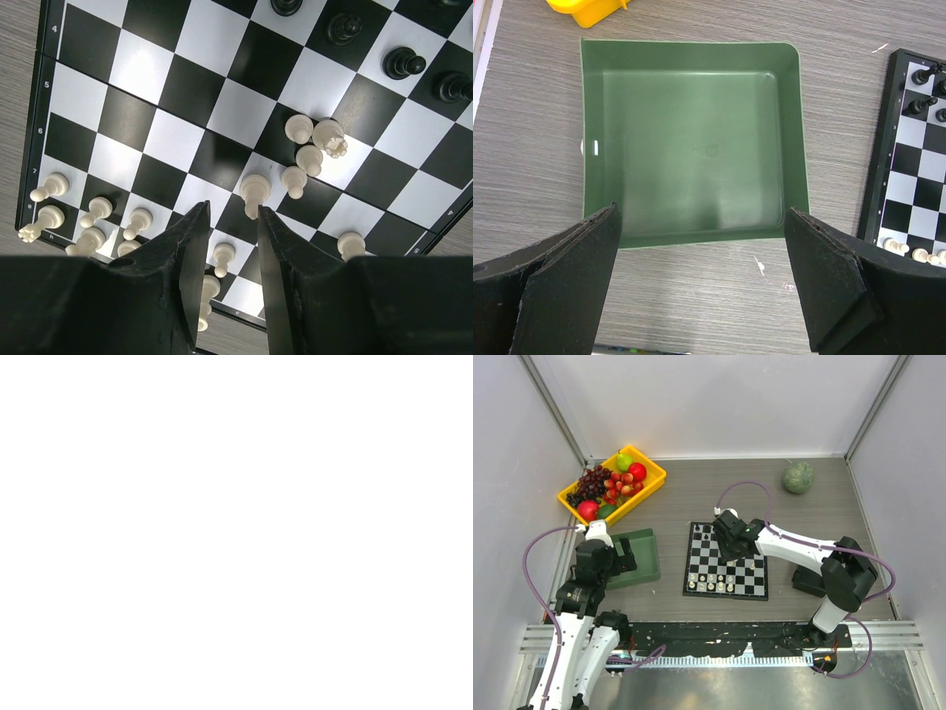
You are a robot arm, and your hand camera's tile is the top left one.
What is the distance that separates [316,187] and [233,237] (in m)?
0.067

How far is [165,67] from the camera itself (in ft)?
0.532

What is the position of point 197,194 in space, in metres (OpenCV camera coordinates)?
(-0.027, 0.011, 0.193)

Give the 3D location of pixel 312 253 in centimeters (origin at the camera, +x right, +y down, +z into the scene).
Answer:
(2.2, 2.2, 8.3)

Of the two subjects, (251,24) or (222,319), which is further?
(222,319)

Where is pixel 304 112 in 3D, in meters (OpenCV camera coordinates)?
(0.038, -0.036, 0.164)

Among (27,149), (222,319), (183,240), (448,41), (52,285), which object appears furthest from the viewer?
(222,319)

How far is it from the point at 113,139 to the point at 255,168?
0.092 meters

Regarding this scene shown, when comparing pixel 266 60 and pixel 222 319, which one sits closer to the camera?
pixel 266 60

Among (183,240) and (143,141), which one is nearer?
(183,240)

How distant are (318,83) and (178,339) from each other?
138 mm

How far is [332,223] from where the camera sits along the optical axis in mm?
192

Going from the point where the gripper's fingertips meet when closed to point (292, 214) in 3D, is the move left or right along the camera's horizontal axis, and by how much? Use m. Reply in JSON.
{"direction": "right", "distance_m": 0.039}

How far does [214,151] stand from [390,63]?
10.6cm

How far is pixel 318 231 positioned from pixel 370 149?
6.3 cm

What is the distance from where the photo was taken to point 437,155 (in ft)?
0.547

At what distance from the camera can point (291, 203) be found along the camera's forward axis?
0.189 meters

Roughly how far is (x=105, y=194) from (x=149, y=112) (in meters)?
0.069

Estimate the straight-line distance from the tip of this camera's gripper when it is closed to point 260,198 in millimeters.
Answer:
29

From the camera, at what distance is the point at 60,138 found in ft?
0.614

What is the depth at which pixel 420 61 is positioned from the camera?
0.128 m

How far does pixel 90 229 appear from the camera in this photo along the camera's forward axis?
210mm

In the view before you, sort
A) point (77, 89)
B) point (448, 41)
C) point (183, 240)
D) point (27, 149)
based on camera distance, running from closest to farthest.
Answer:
point (183, 240) < point (448, 41) < point (77, 89) < point (27, 149)

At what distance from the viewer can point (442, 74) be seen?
150 millimetres

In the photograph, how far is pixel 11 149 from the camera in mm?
213

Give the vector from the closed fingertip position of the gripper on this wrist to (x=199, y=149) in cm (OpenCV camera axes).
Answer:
(-2.1, -3.5, 3.1)

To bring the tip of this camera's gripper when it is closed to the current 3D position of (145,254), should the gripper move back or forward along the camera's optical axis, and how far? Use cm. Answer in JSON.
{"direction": "back", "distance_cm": 6.7}
